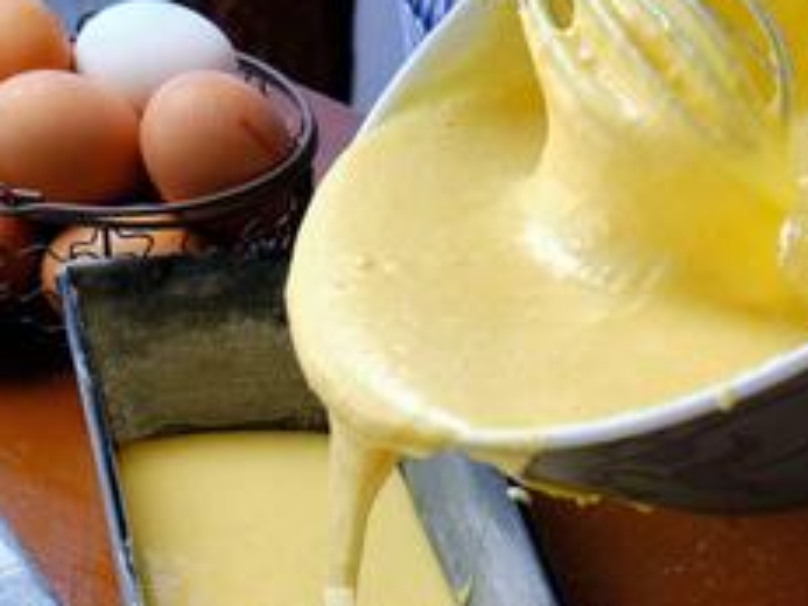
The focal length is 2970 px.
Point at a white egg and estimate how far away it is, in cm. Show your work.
Position in the image: (148, 47)
Edges: (78, 50), (232, 47)
Apparent size = sqrt((232 - 78)^2 + (50 - 47)^2) = 154 px
Actual size ≈ 5.1 cm
Distance = focal length * actual size / apparent size = 2970 * 5.1 / 154 = 98.4 cm
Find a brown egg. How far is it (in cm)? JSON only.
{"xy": [61, 138], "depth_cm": 94.3}
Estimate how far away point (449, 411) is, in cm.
71.7
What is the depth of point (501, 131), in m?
0.80
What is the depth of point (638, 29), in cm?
74.3
